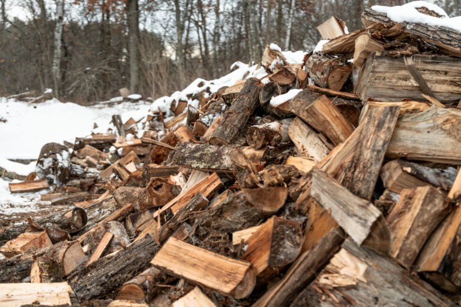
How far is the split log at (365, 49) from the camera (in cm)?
256.9
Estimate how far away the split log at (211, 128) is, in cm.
389.5
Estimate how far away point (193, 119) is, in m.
4.691
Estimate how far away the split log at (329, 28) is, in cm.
373.8
